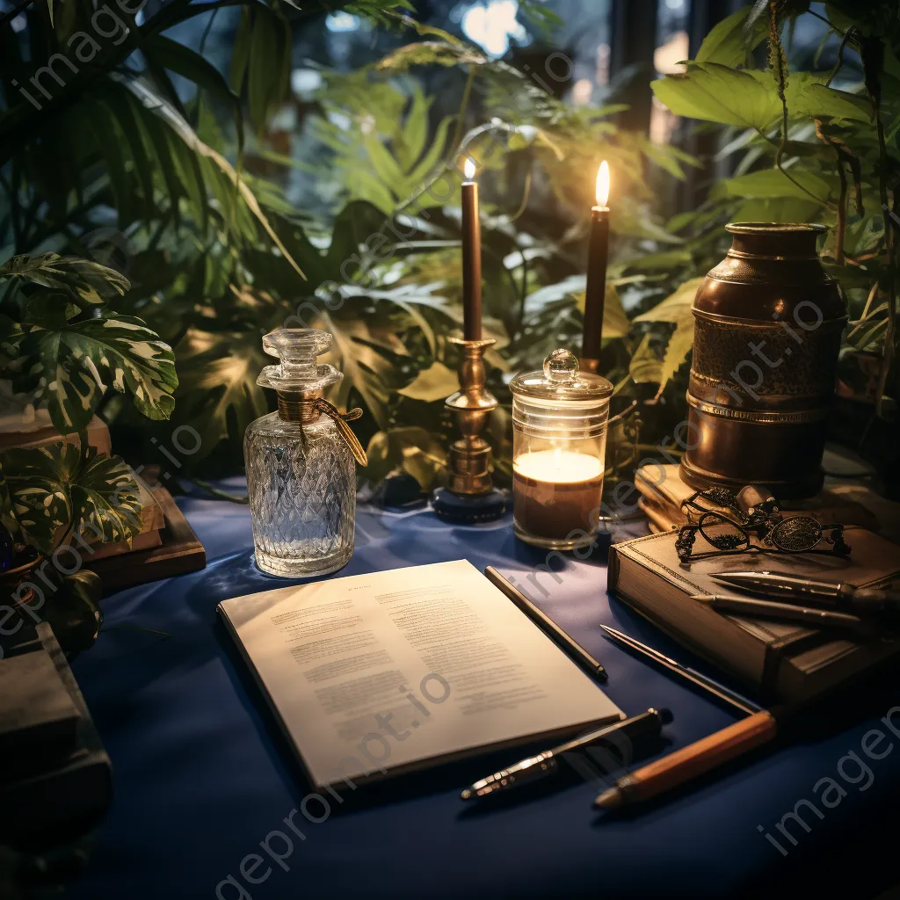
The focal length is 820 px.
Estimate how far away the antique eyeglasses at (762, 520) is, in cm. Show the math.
Opposite edges: (678, 534), (843, 525)
True size across the view ≈ 15.8 cm
Size in the image = √((843 - 678)² + (534 - 525)²) = 165 px
Depth = focal length · true size / size in the image = 820 · 15.8 / 165 = 78.5 cm
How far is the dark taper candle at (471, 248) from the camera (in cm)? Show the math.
Opposite edges: (470, 158), (472, 341)
True size across the view ≈ 21.4 cm
Size in the image = √((472 - 470)² + (341 - 158)²) = 183 px
Depth = focal length · true size / size in the image = 820 · 21.4 / 183 = 95.9 cm
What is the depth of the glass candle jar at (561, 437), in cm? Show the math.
Opposite edges: (565, 349), (545, 548)
True size across the view ≈ 22.6 cm
Size in the image = √((565 - 545)² + (548 - 349)²) = 200 px
Depth = focal length · true size / size in the image = 820 · 22.6 / 200 = 92.7 cm
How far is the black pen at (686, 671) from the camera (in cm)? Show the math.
Opposite edges: (600, 625), (755, 713)
True size across the view ≈ 14.7 cm
Size in the image = √((755 - 600)² + (713 - 625)²) = 178 px
Depth = focal length · true size / size in the image = 820 · 14.7 / 178 = 67.7 cm
